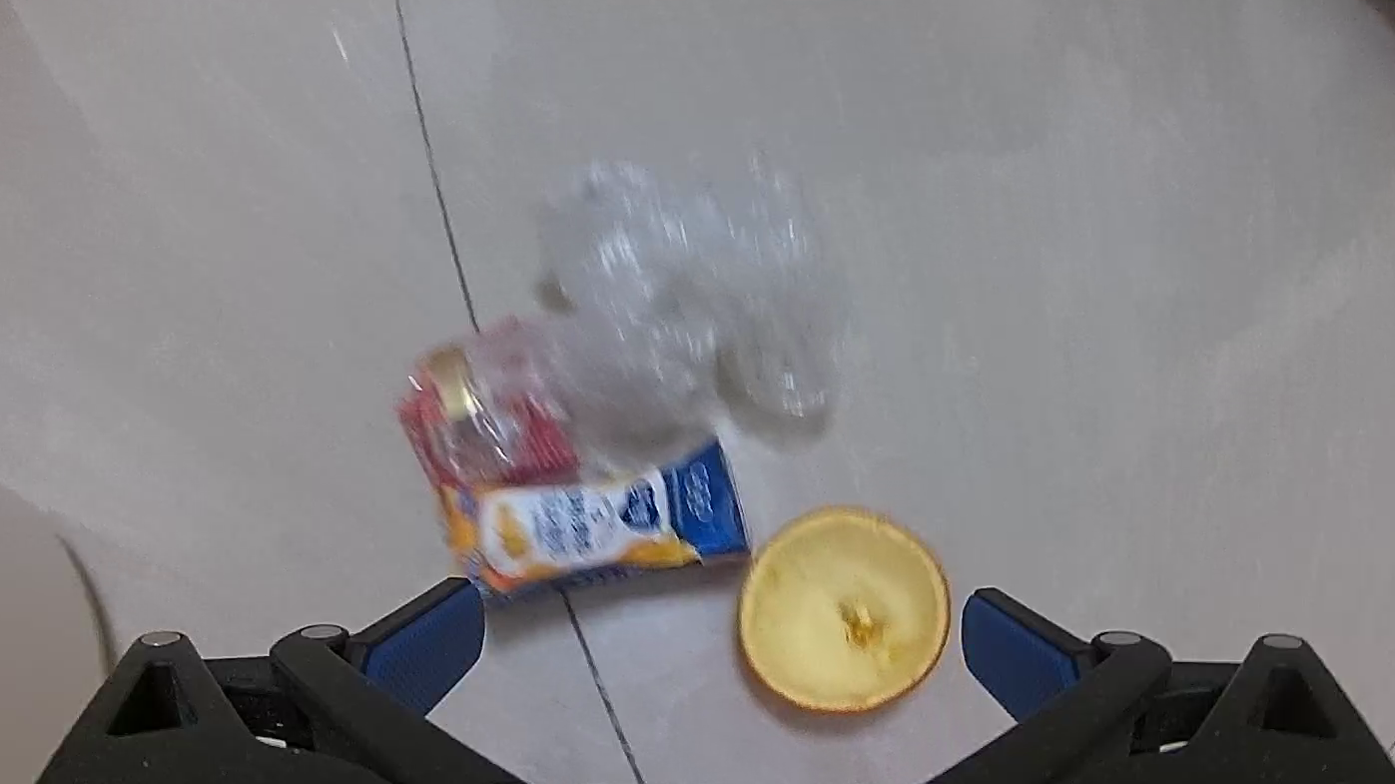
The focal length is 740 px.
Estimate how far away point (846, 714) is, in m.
0.29
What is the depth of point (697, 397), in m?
0.28
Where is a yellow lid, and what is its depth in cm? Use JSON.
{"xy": [842, 600], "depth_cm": 27.8}
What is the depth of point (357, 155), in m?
0.37
